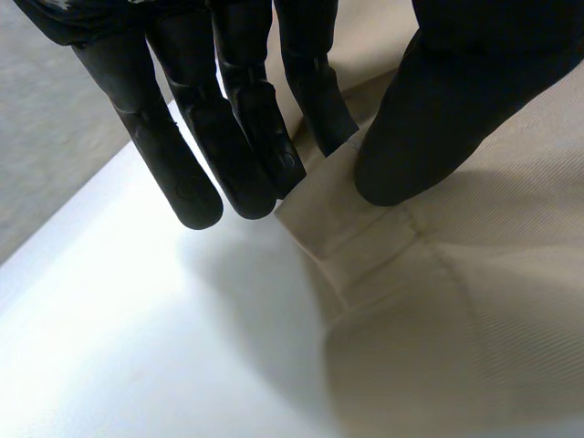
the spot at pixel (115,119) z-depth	47 centimeters
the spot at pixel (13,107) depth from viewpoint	40 centimeters
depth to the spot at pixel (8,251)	43 centimeters
